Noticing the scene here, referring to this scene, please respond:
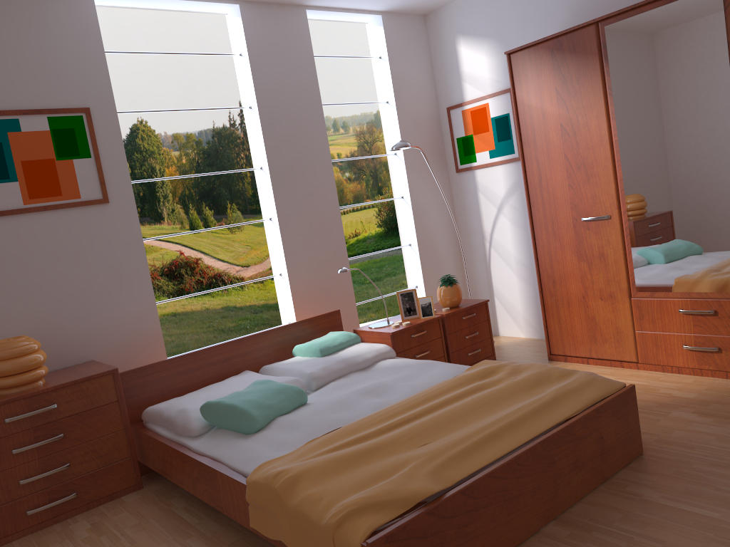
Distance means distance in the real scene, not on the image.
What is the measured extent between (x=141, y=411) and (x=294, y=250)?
1431mm

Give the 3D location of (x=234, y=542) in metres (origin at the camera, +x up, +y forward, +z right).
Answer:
(-1.04, 2.45, -0.51)

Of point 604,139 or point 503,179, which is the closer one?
point 604,139

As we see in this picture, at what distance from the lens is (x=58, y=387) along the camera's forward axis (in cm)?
290

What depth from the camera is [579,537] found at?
2.10 metres

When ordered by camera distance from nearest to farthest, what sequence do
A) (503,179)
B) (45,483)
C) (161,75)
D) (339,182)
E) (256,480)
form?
(256,480)
(45,483)
(503,179)
(161,75)
(339,182)

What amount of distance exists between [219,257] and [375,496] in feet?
14.7

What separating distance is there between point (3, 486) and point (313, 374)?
57.8 inches

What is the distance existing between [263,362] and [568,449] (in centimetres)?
198

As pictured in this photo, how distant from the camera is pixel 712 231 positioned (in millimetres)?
3198

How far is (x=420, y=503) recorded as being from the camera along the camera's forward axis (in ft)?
6.29

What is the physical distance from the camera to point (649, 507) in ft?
7.24

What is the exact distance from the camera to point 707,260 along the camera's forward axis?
3.24 metres

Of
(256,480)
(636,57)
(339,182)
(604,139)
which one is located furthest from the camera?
(339,182)

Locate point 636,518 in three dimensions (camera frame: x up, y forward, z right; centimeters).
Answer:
(-83, 215, 92)

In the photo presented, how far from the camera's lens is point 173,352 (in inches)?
229

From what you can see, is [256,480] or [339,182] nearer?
[256,480]

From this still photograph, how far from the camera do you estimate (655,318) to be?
3.53m

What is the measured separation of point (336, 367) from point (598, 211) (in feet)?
5.78

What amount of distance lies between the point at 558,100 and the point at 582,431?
7.04 feet

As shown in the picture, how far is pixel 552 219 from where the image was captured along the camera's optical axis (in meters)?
3.92

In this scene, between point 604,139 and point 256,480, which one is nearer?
point 256,480

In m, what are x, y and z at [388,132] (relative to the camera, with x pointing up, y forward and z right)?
(1.10, 4.90, 0.18)
